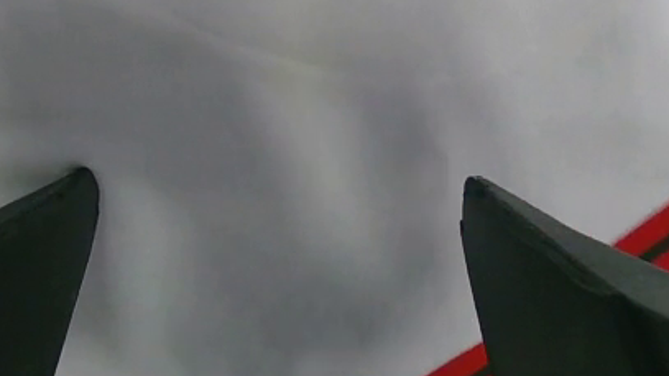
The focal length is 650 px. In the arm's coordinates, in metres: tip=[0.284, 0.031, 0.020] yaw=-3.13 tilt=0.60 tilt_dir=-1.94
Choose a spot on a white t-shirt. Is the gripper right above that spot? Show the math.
White t-shirt: at (275, 5)
Where the gripper would land: (264, 168)
Gap right in the picture ≈ 0.002 m
Gap up in the picture ≈ 0.041 m
Picture right, in the arm's axes = (cos(yaw), sin(yaw)) = (cos(-3.13), sin(-3.13)) = (-1.000, -0.012)
Picture up, in the arm's axes = (-sin(yaw), cos(yaw)) = (0.012, -1.000)
Move = gap right * picture right + gap up * picture up = 0.002 * (-1.000, -0.012) + 0.041 * (0.012, -1.000) = (-0.002, -0.041) m
Target = tip + move = (0.284, 0.031) + (-0.002, -0.041) = (0.282, -0.010) m
Length of the move = sqrt((-0.002)^2 + (-0.041)^2) = 0.041 m
Lined up (within 0.02 m)? 0.041 >= 0.02, so no
